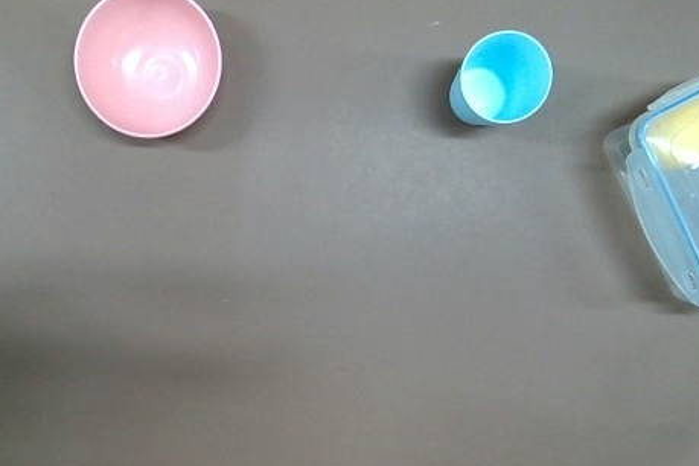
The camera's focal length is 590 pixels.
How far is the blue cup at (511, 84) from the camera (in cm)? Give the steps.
Physical size ~ 8.4 cm
Edge pixels: (463, 61), (544, 101)
Apparent size = sqrt((544 - 463)**2 + (101 - 61)**2) = 90 px
Distance from the camera = focal length * physical size / apparent size = 590 * 8.4 / 90 = 55.1 cm
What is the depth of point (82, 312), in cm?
61.0
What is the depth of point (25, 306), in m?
0.61
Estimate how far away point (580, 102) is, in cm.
56.2
